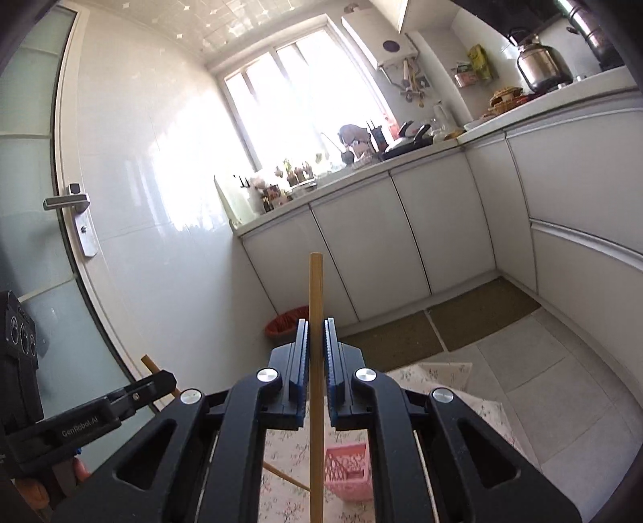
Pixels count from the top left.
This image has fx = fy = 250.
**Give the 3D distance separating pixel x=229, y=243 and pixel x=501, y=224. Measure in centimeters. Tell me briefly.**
Estimated: 127.1 cm.

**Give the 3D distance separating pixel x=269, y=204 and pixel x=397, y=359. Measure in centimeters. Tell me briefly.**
Estimated: 121.7 cm.

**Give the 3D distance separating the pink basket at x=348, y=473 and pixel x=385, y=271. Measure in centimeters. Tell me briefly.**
Estimated: 96.2 cm.

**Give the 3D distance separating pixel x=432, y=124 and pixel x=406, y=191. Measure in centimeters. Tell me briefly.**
Estimated: 66.5 cm.

